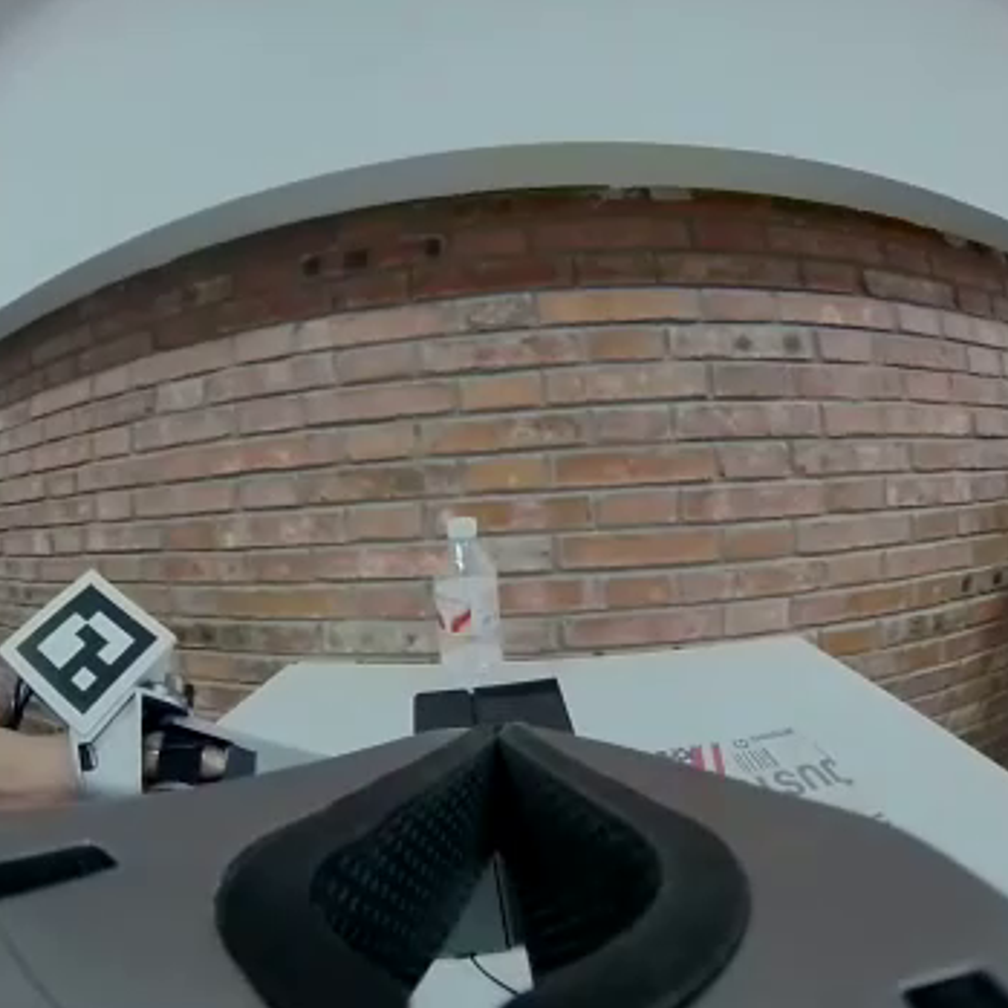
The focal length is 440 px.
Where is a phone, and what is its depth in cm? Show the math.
Pixel: (495, 709)
Endpoints: (414, 704), (564, 704)
Apparent size = 564 - 414 = 150 px
True size ≈ 12.1 cm
Depth = focal length * true size / apparent size = 440 * 12.1 / 150 = 35.5 cm
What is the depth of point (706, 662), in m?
0.565
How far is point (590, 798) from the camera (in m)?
0.071
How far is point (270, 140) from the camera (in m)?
0.464
